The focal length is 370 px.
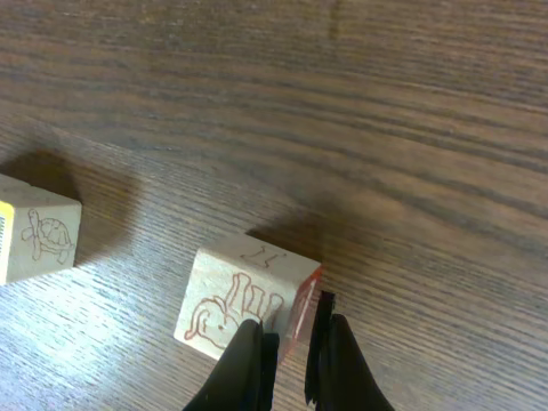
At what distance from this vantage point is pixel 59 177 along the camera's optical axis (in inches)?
6.20

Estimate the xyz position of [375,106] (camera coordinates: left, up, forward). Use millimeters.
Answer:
(-31, 31, 115)

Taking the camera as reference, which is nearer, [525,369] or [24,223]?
[525,369]

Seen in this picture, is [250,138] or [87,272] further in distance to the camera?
[87,272]

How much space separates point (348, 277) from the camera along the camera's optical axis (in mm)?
120

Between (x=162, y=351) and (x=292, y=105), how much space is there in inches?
4.16

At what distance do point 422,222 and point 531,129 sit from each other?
0.038m

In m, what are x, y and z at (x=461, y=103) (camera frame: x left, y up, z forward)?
(-0.054, 0.030, 0.107)

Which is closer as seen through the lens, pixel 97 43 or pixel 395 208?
pixel 395 208

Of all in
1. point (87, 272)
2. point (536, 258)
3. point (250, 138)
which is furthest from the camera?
point (87, 272)

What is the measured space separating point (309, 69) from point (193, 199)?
6.1 cm

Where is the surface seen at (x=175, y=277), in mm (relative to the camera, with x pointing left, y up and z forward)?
(38, -28, 141)

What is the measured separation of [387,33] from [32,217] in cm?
13.7

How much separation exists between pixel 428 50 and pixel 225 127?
6.9 cm

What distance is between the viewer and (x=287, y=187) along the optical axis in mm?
125

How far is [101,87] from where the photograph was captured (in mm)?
148

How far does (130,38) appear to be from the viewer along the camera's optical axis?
0.142 meters

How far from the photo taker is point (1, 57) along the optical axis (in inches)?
6.51

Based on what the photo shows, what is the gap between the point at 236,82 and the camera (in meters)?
0.129

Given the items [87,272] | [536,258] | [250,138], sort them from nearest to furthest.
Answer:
[536,258], [250,138], [87,272]

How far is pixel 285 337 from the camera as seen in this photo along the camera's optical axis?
0.257ft

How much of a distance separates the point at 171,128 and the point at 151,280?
0.059 meters

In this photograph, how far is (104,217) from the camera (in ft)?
0.494
